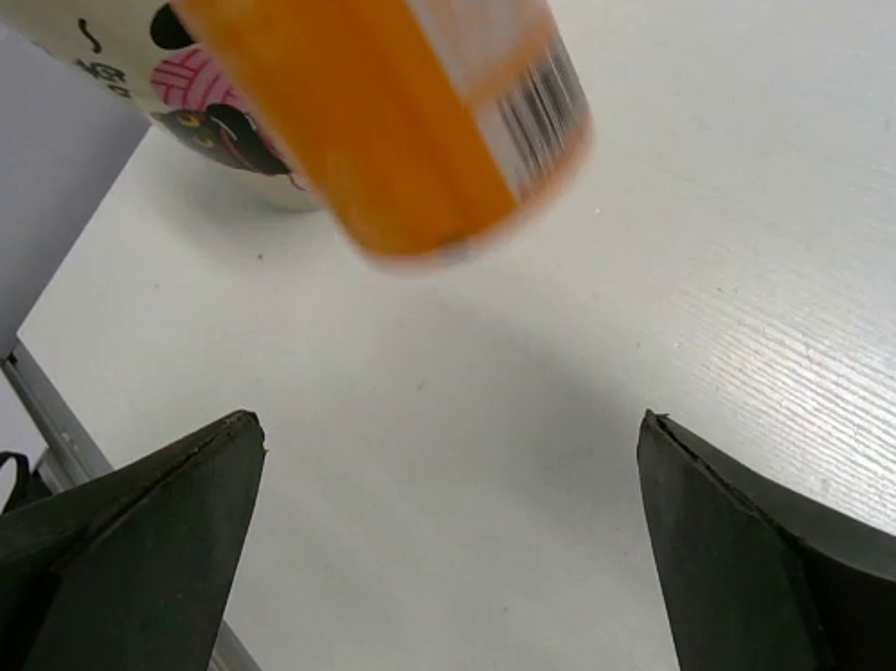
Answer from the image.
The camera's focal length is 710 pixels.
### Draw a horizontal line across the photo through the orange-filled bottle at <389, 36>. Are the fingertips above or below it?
below

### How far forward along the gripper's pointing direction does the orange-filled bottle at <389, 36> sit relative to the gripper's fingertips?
33 millimetres

